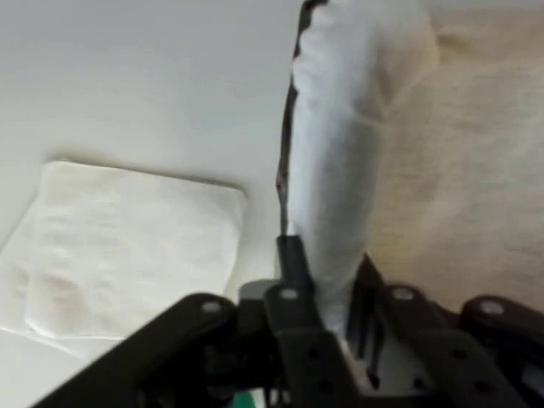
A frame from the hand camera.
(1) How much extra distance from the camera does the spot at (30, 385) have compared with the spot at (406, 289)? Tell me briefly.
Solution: Close to 221 mm.
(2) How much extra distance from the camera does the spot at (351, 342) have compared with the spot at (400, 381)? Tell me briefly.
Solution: Close to 33 mm.
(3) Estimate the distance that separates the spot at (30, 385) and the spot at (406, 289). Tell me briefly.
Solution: Roughly 317 mm.
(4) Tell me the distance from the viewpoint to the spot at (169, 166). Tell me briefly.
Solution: Maybe 309 mm.
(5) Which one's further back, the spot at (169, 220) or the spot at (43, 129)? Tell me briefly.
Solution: The spot at (169, 220).
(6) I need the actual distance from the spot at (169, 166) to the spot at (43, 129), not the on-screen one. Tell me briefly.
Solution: Roughly 73 mm.
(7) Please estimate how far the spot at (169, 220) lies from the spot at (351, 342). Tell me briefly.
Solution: 198 mm
